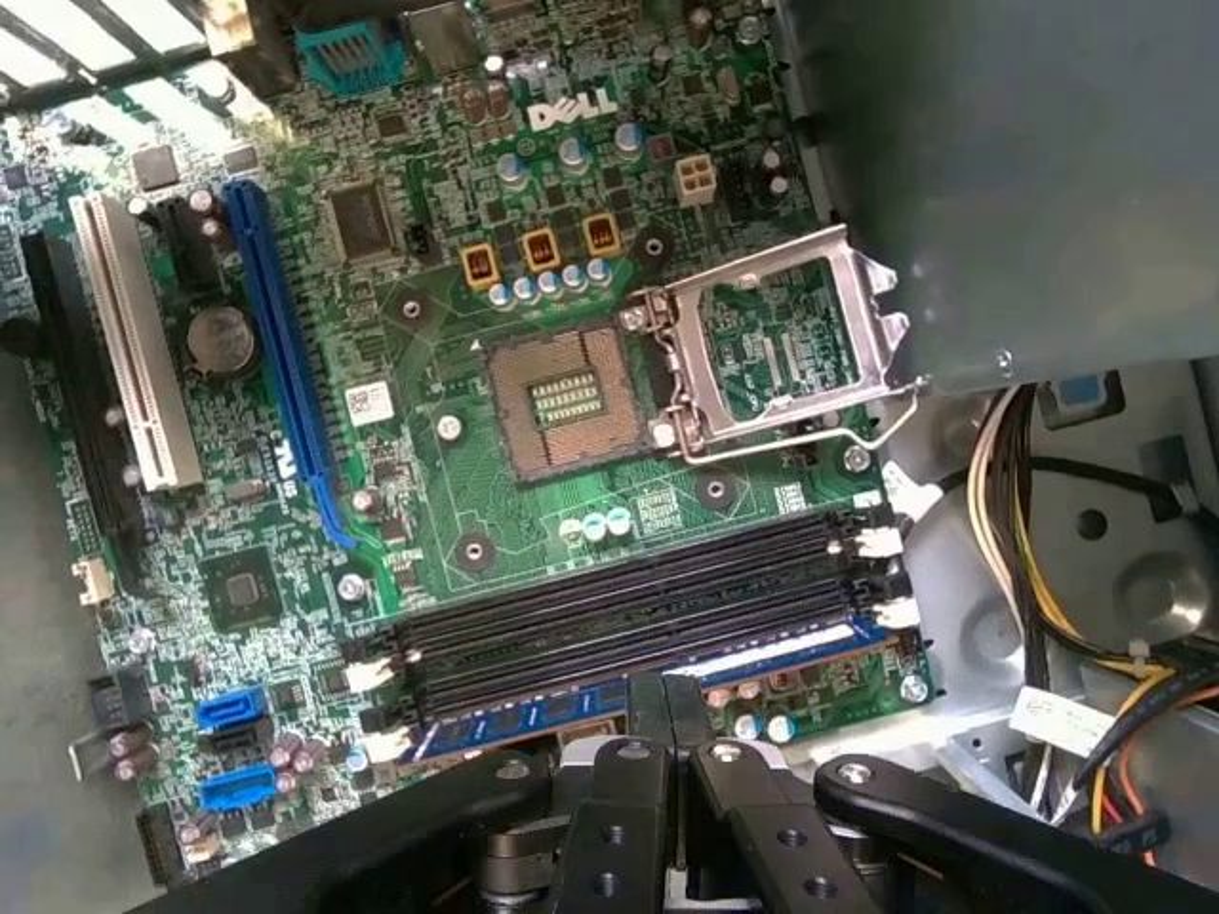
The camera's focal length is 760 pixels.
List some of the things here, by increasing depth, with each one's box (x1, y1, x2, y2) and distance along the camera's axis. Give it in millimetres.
- bundled power cable: [966, 385, 1171, 811]; 223 mm
- green computer motherboard: [0, 0, 931, 885]; 227 mm

